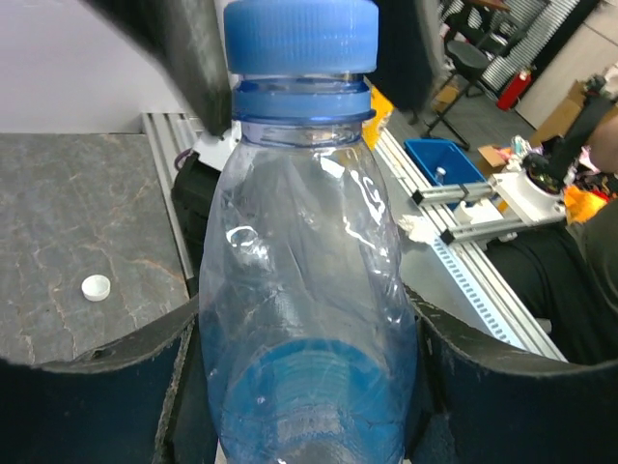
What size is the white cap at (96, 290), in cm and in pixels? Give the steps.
Actual size ~ 3.3 cm
Edge pixels: (96, 275), (96, 301)
Apparent size = 301 - 275 = 26 px
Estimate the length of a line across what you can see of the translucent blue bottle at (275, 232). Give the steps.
Actual size ~ 4.8 cm
Edge pixels: (207, 232), (397, 232)
Apparent size = 397 - 207 = 190 px
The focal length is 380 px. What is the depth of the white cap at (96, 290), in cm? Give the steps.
Depth = focal length * actual size / apparent size = 380 * 3.3 / 26 = 48.2 cm
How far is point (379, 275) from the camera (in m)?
0.091
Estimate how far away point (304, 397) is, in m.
0.087
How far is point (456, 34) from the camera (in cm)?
322.4
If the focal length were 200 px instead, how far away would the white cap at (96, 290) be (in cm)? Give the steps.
Depth = focal length * actual size / apparent size = 200 * 3.3 / 26 = 25.4 cm
